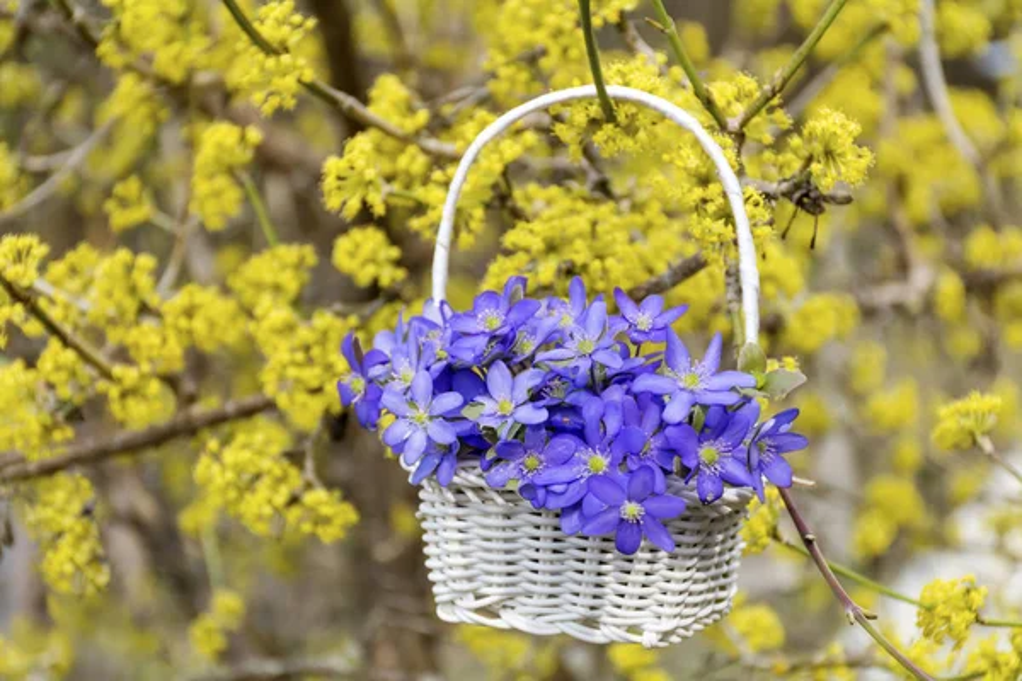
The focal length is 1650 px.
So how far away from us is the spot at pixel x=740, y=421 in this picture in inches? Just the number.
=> 14.7
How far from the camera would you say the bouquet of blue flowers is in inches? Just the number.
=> 15.3
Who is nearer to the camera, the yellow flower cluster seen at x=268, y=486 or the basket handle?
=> basket handle
